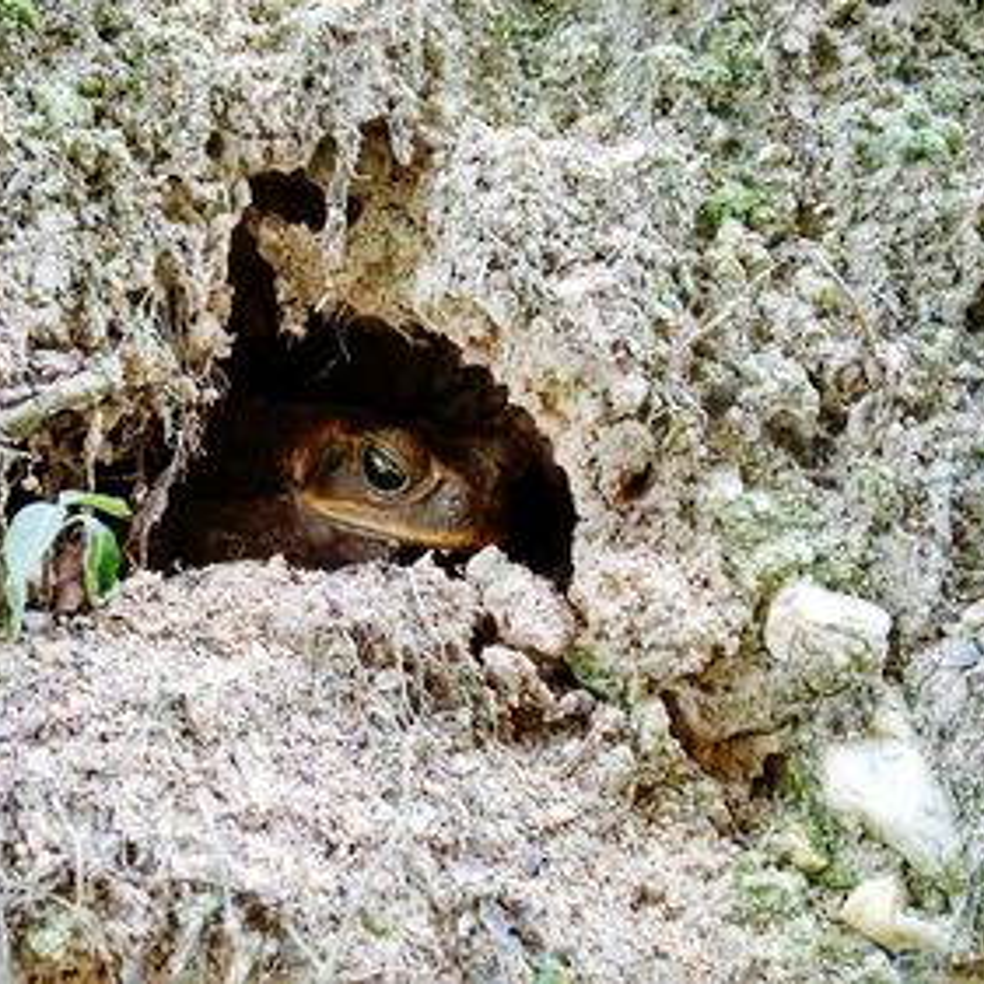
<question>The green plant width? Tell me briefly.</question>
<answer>Around 39 mm, I'd say.</answer>
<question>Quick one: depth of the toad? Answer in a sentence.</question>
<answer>The toad sits about 905 mm away.</answer>
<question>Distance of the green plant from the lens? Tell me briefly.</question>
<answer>Close to 677 mm.</answer>
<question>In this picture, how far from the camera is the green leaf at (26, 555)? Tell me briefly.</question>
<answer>Estimated at 673 mm.</answer>
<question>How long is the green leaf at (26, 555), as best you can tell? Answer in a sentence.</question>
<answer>I'd guess 36 mm.</answer>
